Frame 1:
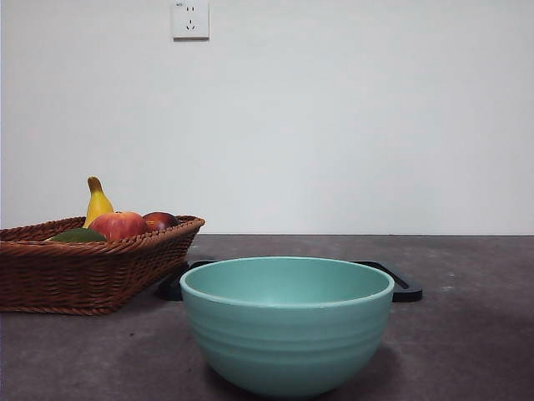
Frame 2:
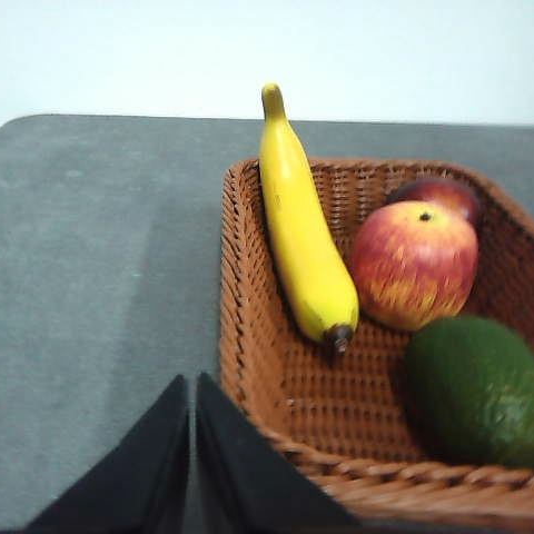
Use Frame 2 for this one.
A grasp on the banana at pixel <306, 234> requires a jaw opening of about 4 cm.
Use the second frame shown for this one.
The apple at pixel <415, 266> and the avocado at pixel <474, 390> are 8 cm apart.
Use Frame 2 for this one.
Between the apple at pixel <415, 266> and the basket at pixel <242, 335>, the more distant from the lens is the apple.
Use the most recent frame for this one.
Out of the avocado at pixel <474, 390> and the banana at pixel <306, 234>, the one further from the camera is the banana.
